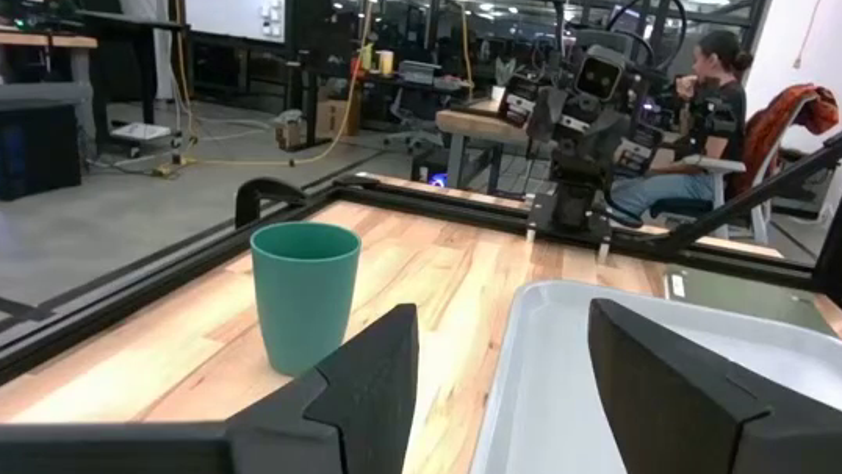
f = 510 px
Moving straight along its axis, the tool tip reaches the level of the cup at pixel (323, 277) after 22.4 cm.
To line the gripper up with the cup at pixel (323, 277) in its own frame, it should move 10.3 cm to the left and 9.3 cm down.
